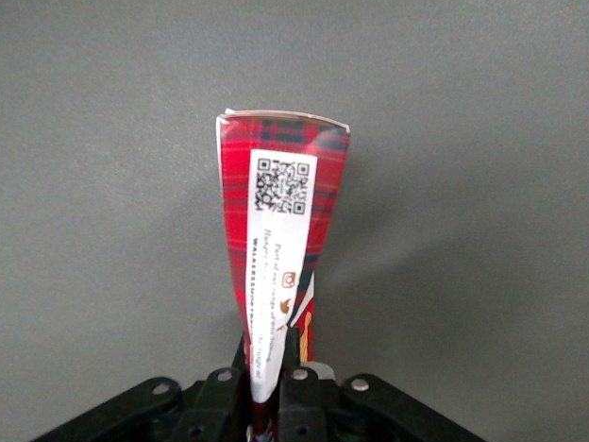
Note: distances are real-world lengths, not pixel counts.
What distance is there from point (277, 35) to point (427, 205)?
12.8 centimetres

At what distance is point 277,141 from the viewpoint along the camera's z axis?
0.356 feet

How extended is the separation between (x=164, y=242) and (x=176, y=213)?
0.019 meters

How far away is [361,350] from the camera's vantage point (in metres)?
0.227

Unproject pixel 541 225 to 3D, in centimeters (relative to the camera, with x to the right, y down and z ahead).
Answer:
(14.8, 0.3, 21.7)

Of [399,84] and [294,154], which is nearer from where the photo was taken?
[294,154]

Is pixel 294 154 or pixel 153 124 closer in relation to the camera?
pixel 294 154

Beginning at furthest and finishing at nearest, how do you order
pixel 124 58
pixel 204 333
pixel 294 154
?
pixel 204 333 → pixel 124 58 → pixel 294 154

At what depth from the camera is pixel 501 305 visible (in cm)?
22.4

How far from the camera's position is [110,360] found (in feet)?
0.741

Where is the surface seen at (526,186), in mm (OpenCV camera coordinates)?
(136, -20, 214)

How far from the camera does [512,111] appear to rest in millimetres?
208

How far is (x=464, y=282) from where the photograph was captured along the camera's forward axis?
222 millimetres

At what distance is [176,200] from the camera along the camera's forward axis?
21.3cm

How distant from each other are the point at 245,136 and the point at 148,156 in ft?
0.402

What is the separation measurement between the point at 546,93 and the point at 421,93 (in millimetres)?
72

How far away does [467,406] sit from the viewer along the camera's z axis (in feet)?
0.764

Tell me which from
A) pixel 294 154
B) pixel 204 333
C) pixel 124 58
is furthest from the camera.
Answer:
pixel 204 333

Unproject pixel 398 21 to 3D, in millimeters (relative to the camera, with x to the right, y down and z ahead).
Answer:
(57, -110, 201)

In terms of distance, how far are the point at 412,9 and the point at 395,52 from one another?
24 millimetres

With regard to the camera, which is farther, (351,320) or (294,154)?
(351,320)

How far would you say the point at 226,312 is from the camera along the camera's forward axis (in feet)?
0.730

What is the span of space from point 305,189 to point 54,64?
181mm
